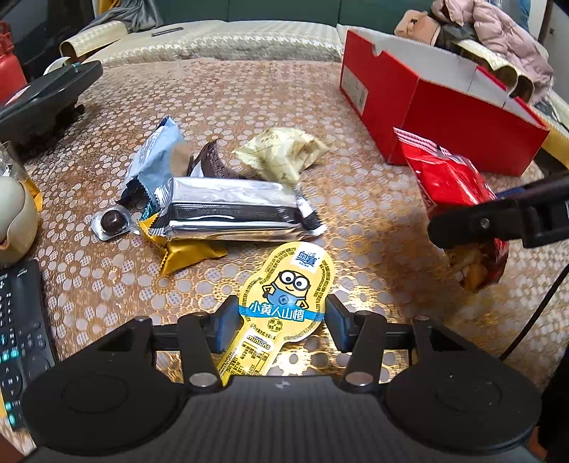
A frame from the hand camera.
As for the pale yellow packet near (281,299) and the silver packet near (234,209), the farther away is the silver packet.
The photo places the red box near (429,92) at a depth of 190 mm.
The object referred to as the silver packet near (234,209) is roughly 116 mm long.
